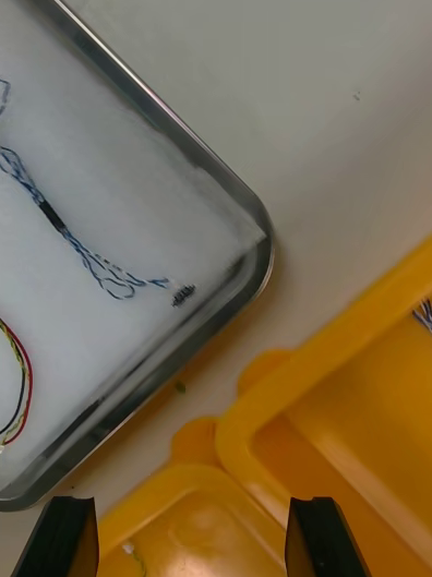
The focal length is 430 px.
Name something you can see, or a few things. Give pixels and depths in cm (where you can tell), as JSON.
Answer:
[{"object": "metal tray", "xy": [252, 225], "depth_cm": 20.8}, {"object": "blue-and-white cable", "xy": [61, 225]}]

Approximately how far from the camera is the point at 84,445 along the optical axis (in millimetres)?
246

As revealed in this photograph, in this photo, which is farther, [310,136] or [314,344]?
[310,136]

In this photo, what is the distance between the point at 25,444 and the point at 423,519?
256 mm

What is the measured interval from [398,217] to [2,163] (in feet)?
0.740

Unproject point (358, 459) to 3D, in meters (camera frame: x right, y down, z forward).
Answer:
(0.086, 0.103, 0.259)

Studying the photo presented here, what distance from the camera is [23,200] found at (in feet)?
0.817

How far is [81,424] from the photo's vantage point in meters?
0.260

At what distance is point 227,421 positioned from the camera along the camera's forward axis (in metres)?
0.195

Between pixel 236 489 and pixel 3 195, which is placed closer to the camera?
pixel 236 489

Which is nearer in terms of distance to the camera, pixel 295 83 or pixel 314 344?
pixel 314 344

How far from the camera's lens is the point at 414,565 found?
255 millimetres

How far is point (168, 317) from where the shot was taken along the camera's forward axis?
0.252 m

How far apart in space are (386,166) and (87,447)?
0.229 meters

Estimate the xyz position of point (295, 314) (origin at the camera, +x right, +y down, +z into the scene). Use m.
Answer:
(0.045, 0.015, 0.251)

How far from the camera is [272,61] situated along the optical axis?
9.03 inches

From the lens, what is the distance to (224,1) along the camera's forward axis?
0.743 ft

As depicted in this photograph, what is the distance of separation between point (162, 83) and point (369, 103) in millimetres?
110
